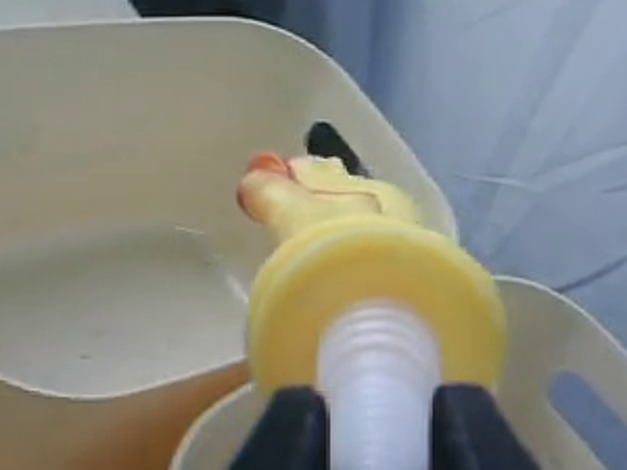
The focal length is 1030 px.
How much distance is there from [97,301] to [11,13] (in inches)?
9.19

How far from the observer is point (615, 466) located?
51.1 cm

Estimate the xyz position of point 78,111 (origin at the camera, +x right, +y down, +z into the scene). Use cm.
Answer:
(-11.0, -5.8, 48.9)

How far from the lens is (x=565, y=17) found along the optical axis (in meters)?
0.641

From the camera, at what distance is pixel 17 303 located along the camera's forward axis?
0.522 m

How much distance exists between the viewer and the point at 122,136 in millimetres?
521

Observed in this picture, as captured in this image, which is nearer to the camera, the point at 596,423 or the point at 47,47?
the point at 47,47

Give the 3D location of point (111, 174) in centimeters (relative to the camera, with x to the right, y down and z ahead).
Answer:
(-10.4, -3.2, 53.9)

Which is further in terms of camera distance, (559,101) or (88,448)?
(559,101)

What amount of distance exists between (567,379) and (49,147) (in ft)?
0.899

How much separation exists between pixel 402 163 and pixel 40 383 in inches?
7.87

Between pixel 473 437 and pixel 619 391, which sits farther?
pixel 619 391

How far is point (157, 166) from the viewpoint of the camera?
1.814ft

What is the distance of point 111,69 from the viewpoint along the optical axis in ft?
1.582

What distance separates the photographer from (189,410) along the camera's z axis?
1.193 ft

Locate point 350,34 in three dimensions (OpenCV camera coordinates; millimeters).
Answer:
(34, -186, 946)

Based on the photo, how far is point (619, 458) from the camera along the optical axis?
50.8 cm

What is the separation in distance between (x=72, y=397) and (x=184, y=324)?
0.225m

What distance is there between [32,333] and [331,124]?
179mm

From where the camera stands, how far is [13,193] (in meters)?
0.505

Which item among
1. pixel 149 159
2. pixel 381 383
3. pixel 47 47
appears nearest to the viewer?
pixel 381 383

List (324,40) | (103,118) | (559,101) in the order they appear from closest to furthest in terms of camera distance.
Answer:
(103,118) → (559,101) → (324,40)

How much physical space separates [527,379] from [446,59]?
1.009 feet
